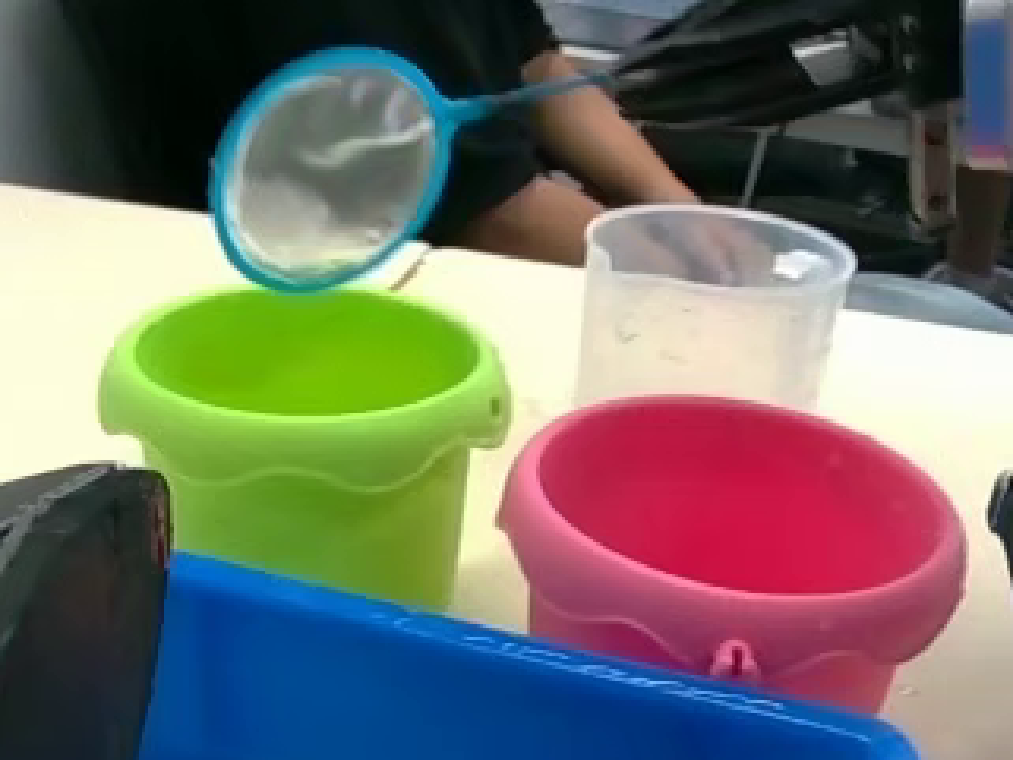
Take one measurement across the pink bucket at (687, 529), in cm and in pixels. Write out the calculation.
Real size ≈ 10.9 cm
Opposite edges: (505, 488), (961, 591)
Size in the image = √((961 − 505)² + (591 − 488)²) = 467 px
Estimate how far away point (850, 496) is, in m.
0.33
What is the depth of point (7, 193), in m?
0.74
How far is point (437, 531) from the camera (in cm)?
35.8
